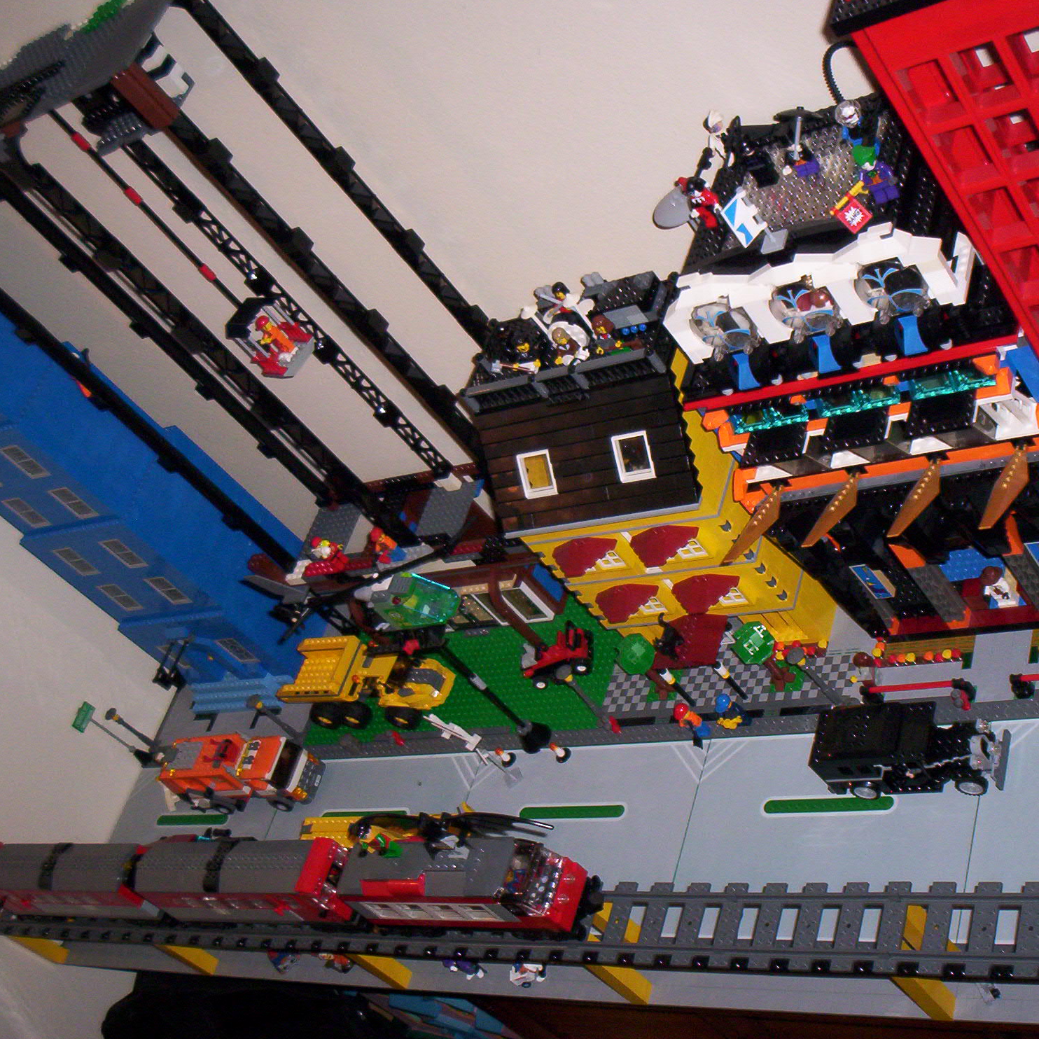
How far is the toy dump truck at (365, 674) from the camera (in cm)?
159.8
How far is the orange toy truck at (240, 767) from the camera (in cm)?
160.7
